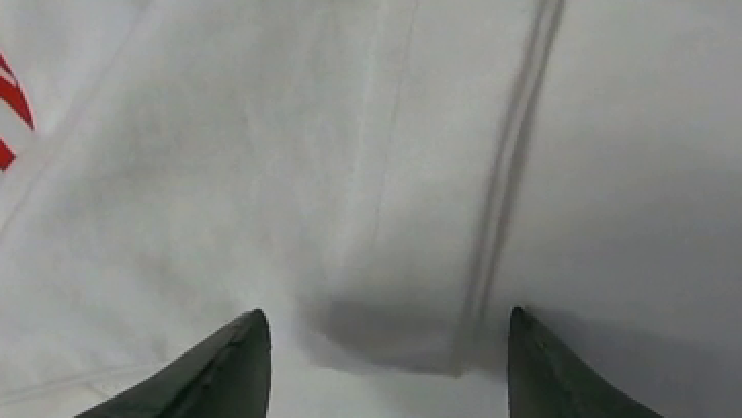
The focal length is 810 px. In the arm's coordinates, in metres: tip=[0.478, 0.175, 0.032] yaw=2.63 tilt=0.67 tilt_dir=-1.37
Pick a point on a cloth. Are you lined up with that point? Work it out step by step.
Cloth: at (654, 46)
Spot straight below the gripper: (416, 303)
Offset right in the image ≈ 0.042 m
Offset up in the image ≈ 0.054 m
Image right, in the arm's axes = (cos(yaw), sin(yaw)) = (cos(2.63), sin(2.63)) = (-0.872, 0.490)
Image up, in the arm's axes = (-sin(yaw), cos(yaw)) = (-0.490, -0.872)
Move = offset right × image right + offset up × image up = 0.042 × (-0.872, 0.490) + 0.054 × (-0.490, -0.872) = (-0.063, -0.027) m
Goal = tip + move = (0.478, 0.175) + (-0.063, -0.027) = (0.415, 0.148) m
Distance to move = √((-0.063)² + (-0.027)²) = 0.069 m
Lined up (within 0.02 m)? 0.069 ≥ 0.02, so no
